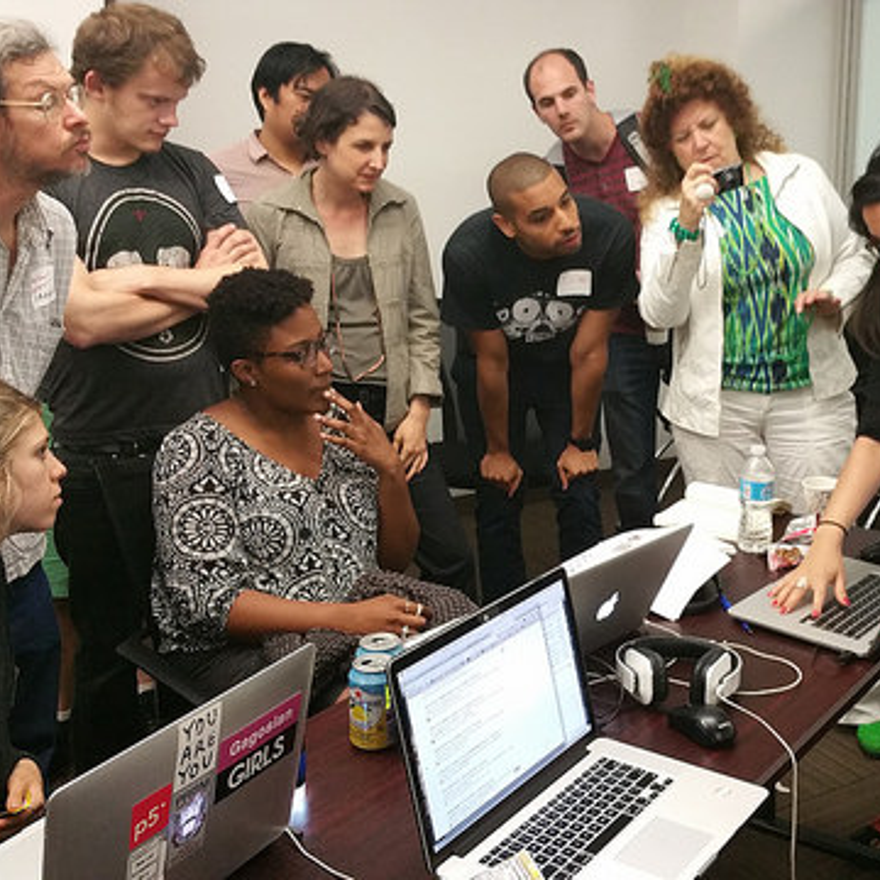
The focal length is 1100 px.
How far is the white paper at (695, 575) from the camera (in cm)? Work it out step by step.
Endpoints: (701, 528), (668, 620)
Physical size: about 17.9 cm
Apparent size = sqrt((701 - 668)^2 + (620 - 528)^2) = 98 px
Distance from the camera = focal length * physical size / apparent size = 1100 * 17.9 / 98 = 200.9 cm
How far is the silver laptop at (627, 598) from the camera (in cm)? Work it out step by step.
Endpoints: (569, 594), (692, 528)
Physical size: about 22.9 cm
Apparent size = sqrt((692 - 569)^2 + (594 - 528)^2) = 140 px
Distance from the camera = focal length * physical size / apparent size = 1100 * 22.9 / 140 = 179.9 cm
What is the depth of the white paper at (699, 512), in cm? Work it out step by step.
Endpoints: (655, 516), (739, 537)
Physical size: about 19.0 cm
Apparent size = sqrt((739 - 655)^2 + (537 - 516)^2) = 87 px
Distance from the camera = focal length * physical size / apparent size = 1100 * 19.0 / 87 = 240.2 cm
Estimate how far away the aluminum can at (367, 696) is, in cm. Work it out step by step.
Endpoints: (368, 653), (371, 752)
Physical size: about 13.9 cm
Apparent size = sqrt((371 - 368)^2 + (752 - 653)^2) = 99 px
Distance from the camera = focal length * physical size / apparent size = 1100 * 13.9 / 99 = 154.4 cm
